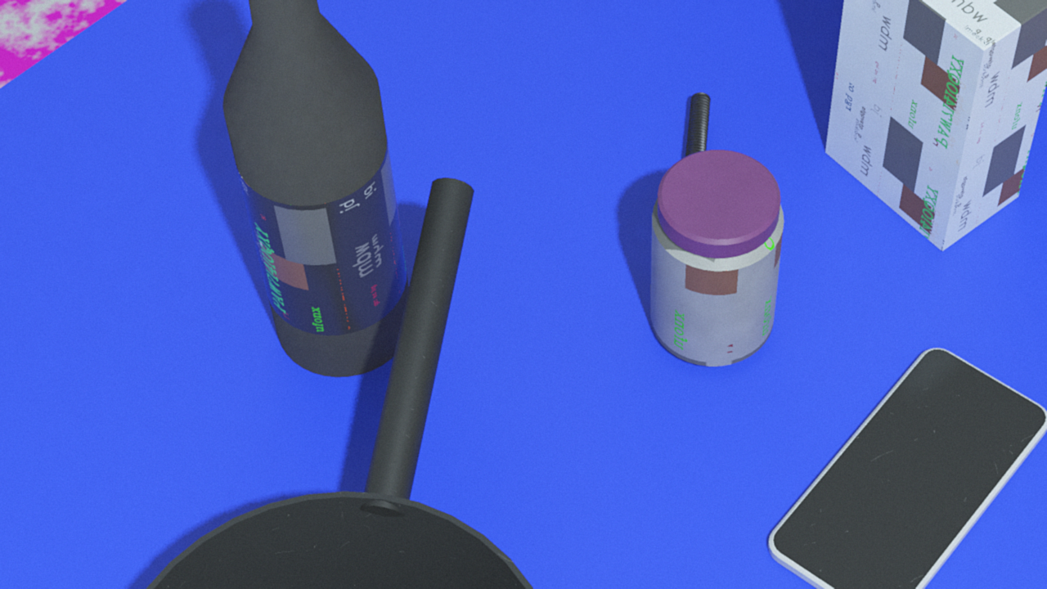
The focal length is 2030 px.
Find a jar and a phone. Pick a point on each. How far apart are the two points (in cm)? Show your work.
Jar: at (715, 257), depth ≈ 101.9 cm
Phone: at (910, 479), depth ≈ 104.5 cm
Gap in the image plane ≈ 15.4 cm
Depth gap = 104.5 − 101.9 = 2.6 cm
Straight-line distance = √(gap in the image plane² + depth gap²) = √(15.4² + 2.6²) = 15.6 cm
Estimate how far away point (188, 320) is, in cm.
113.3
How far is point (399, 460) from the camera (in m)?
0.94
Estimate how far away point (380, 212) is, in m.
1.02
